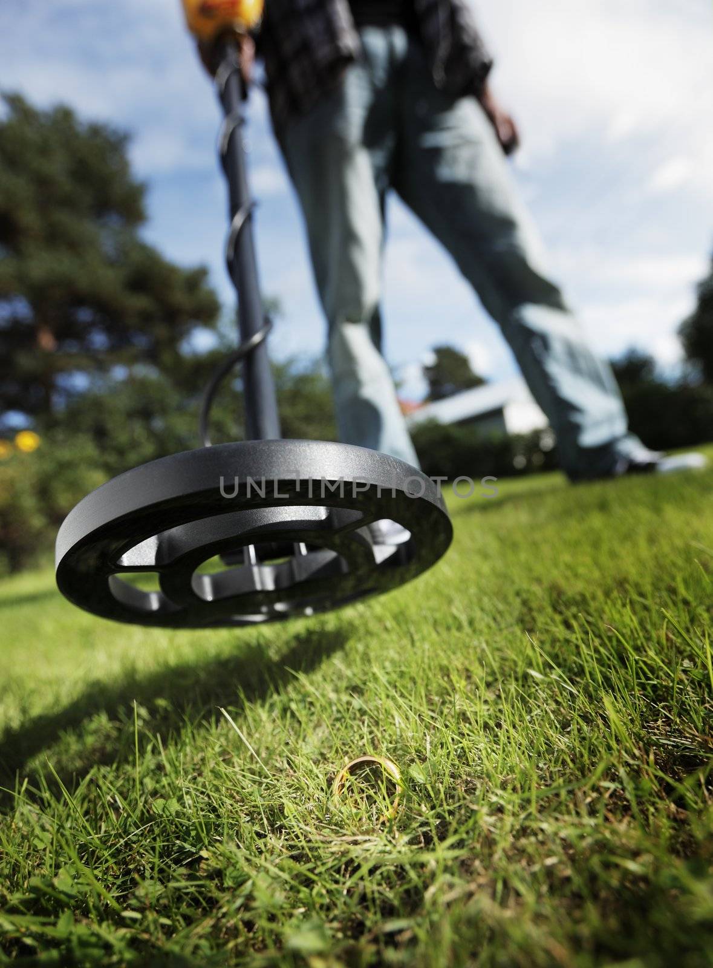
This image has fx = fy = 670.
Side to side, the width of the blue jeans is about forty-five centimetres.
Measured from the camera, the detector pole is one hundred two centimetres away.
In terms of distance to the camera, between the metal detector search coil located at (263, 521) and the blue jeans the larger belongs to the blue jeans.
